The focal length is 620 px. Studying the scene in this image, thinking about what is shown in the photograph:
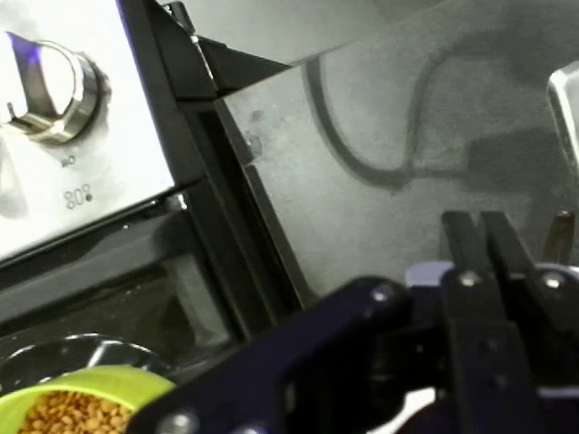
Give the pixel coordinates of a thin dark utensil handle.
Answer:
(561,235)

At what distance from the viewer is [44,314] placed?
1.238 ft

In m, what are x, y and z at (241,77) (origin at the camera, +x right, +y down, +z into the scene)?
(-0.036, -0.110, 0.490)

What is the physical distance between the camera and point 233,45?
1295 millimetres

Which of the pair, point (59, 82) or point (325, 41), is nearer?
point (59, 82)

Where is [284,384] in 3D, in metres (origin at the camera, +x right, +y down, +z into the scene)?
(-0.001, 0.025, 0.095)

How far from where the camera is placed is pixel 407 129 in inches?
13.85

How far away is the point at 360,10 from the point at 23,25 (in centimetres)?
97.8

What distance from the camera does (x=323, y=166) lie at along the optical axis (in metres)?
0.365

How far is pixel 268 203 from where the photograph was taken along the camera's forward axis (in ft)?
1.229

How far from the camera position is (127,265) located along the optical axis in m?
0.289

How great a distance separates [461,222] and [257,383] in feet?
0.259

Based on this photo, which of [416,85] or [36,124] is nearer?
[36,124]

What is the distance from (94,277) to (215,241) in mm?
58

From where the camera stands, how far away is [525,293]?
0.400ft

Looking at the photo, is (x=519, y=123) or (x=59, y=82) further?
(x=519, y=123)

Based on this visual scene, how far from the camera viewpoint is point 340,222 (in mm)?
369

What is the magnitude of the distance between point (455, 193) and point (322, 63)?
10.8cm
